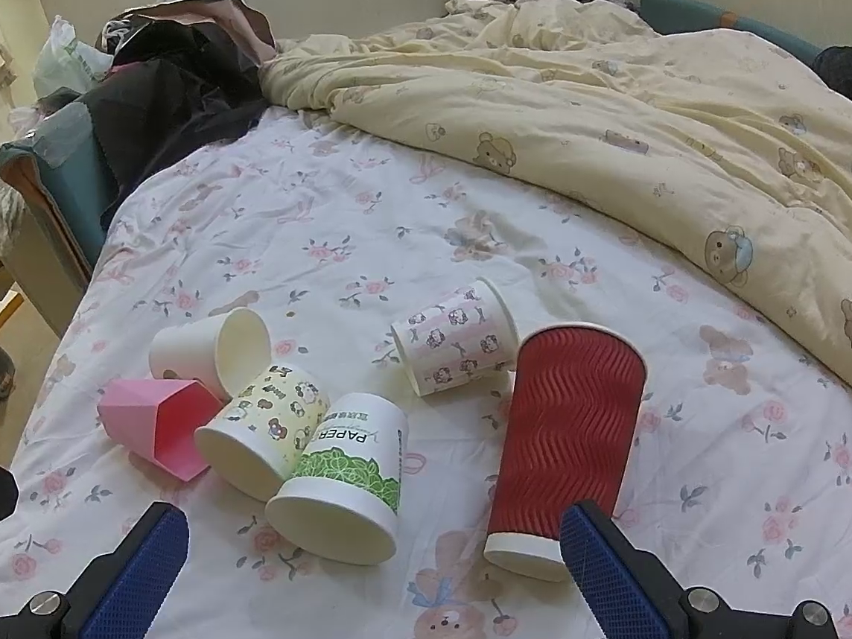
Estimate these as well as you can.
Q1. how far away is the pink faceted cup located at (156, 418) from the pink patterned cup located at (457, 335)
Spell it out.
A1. twenty centimetres

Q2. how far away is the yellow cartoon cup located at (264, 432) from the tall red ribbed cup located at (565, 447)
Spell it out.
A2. sixteen centimetres

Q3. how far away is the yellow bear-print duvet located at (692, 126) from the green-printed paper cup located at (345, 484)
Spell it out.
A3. sixty centimetres

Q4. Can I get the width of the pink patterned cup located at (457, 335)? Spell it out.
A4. eight centimetres

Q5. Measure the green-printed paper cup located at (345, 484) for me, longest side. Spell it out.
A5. ten centimetres

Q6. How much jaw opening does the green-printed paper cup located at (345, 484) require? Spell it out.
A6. six centimetres

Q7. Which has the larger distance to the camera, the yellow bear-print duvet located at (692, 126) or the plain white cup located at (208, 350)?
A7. the yellow bear-print duvet

